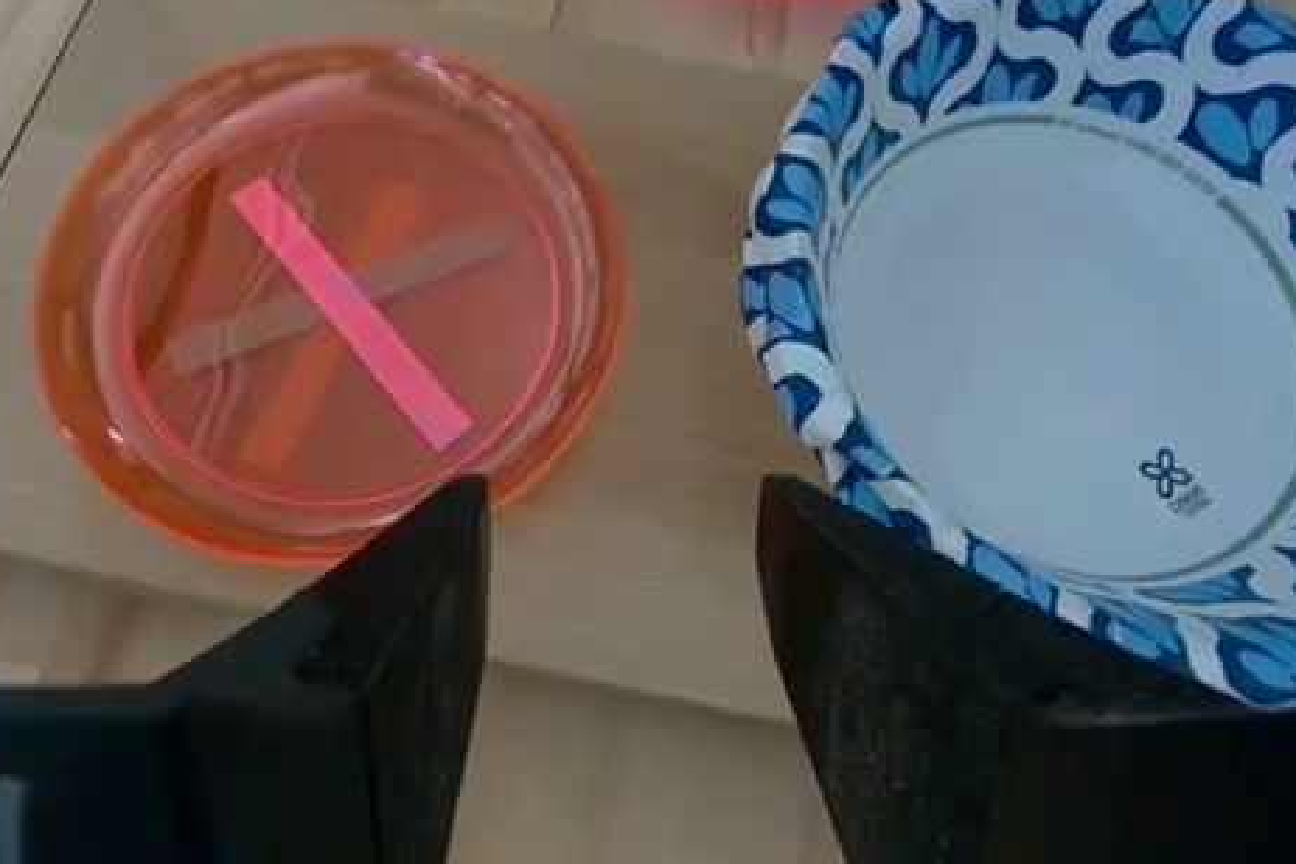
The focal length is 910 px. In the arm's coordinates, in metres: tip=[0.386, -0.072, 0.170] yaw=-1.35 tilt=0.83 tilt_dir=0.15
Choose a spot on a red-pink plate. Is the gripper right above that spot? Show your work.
Red-pink plate: pixel (332, 290)
Going straight down, the gripper lands at: (565, 683)
Error right in the image: about -0.065 m
Error up in the image: about 0.103 m
Image right, in the arm's axes = (cos(yaw), sin(yaw)) = (cos(-1.35), sin(-1.35)) = (0.219, -0.976)
Image up, in the arm's axes = (-sin(yaw), cos(yaw)) = (0.976, 0.219)
Move = error right * image right + error up * image up = -0.065 * (0.219, -0.976) + 0.103 * (0.976, 0.219) = (0.086, 0.086) m
New position = tip + move = (0.386, -0.072) + (0.086, 0.086) = (0.472, 0.014) m
Length of the move = sqrt(0.086^2 + 0.086^2) = 0.122 m
Lined up (within 0.02 m)? 0.122 >= 0.02, so no
